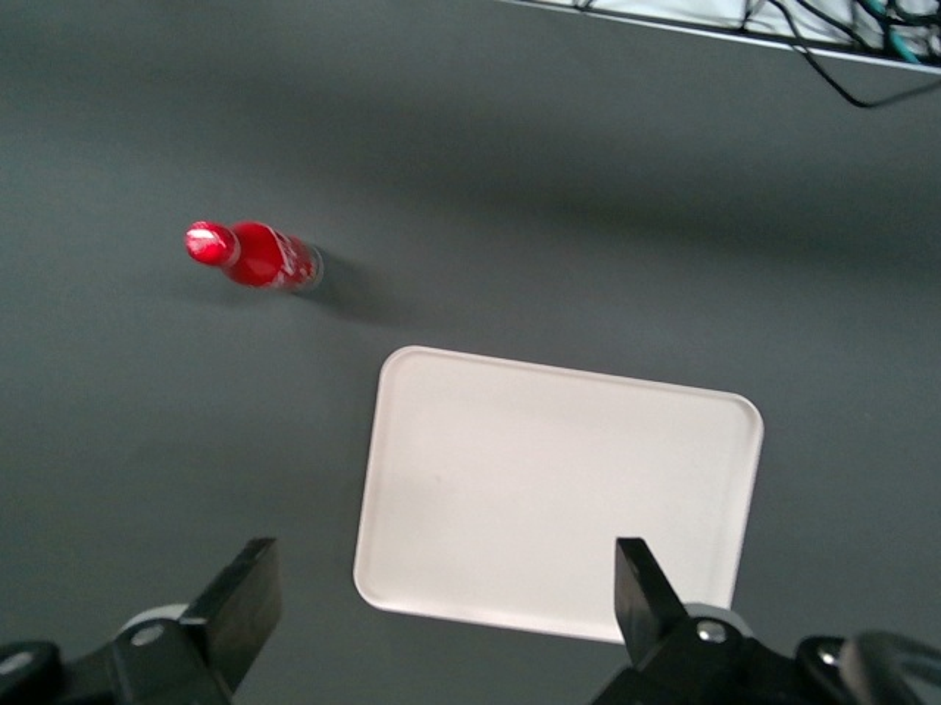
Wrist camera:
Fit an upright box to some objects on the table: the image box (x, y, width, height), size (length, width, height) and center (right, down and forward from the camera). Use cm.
red bottle: [185, 222, 138, 69]; [5.4, 4.6, 17.0]; [-16.6, -7.7, 46.9] cm

